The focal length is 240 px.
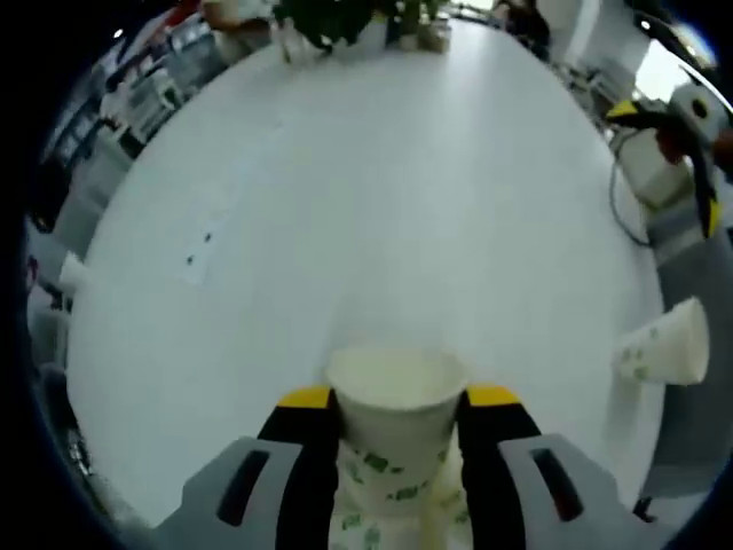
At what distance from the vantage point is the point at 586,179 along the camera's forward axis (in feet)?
0.801

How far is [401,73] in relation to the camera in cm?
33.6

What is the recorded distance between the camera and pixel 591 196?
9.14 inches

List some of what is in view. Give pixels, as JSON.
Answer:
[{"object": "paper cup", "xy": [397, 400]}]

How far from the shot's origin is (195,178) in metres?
0.250

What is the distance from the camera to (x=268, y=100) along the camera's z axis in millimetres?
319

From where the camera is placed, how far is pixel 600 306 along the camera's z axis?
18.3 centimetres
